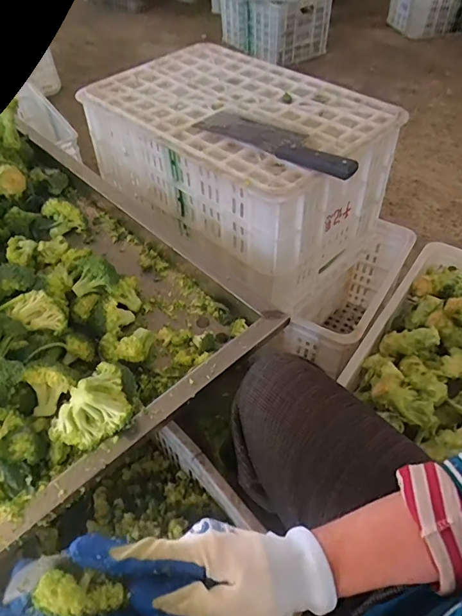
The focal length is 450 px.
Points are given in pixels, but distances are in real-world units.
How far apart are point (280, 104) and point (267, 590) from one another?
0.76 metres

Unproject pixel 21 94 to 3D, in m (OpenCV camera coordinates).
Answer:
(-0.847, -0.862, 1.804)

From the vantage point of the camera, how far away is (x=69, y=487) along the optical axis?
1.489 feet

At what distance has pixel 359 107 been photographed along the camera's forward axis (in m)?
0.79

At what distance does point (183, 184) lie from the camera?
2.539ft

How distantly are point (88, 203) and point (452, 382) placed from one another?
72.9 centimetres

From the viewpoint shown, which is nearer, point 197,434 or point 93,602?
point 93,602

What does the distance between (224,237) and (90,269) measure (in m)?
0.24

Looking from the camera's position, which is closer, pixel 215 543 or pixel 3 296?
pixel 215 543

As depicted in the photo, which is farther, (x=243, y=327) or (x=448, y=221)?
(x=448, y=221)

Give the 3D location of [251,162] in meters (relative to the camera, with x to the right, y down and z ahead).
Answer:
(0.030, -0.220, 0.673)

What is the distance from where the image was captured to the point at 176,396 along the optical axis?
0.52 m

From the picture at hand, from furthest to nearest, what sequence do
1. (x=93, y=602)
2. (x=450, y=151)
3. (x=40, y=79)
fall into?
(x=40, y=79), (x=450, y=151), (x=93, y=602)

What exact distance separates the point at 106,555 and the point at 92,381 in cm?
23.7

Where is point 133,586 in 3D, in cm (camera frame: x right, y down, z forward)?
(-6.2, 17.7, 28.3)

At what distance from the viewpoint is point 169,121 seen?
0.78m

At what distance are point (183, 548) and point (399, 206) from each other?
58.55 inches

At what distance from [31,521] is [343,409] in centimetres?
32.7

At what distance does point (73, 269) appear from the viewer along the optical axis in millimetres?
674

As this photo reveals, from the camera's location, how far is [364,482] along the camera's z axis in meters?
0.43

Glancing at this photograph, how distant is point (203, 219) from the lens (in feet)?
2.57

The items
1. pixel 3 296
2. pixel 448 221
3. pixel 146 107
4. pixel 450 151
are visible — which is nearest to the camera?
pixel 3 296

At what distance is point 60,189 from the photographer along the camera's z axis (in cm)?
90.4
